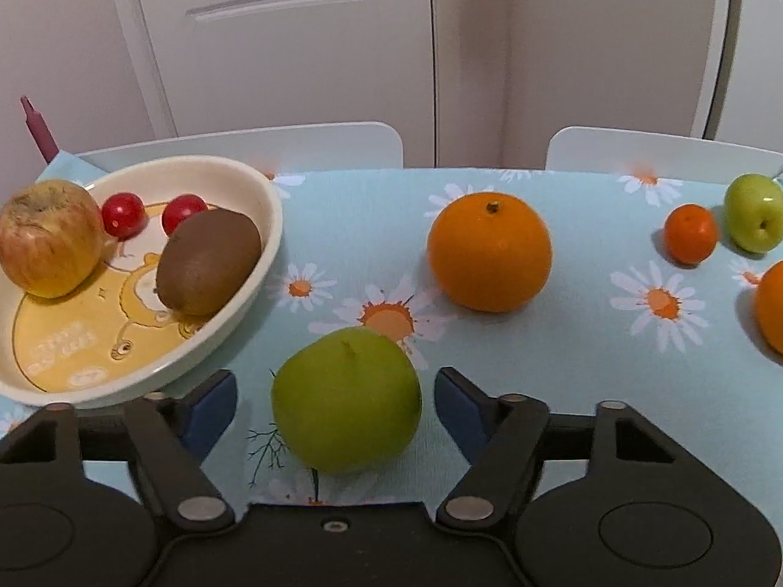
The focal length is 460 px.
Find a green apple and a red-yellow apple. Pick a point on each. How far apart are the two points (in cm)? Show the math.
Green apple: pixel (345, 399), depth ≈ 13.4 cm
Red-yellow apple: pixel (47, 246), depth ≈ 21.2 cm
Difference in the image plane ≈ 16.9 cm
Depth difference = 21.2 − 13.4 = 7.8 cm
Total distance = √(difference in the image plane² + depth difference²) = √(16.9² + 7.8²) = 18.6 cm
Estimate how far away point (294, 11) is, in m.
1.005
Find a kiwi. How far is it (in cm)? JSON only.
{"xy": [208, 260], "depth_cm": 20.7}
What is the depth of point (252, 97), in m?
1.181
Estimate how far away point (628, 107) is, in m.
0.448
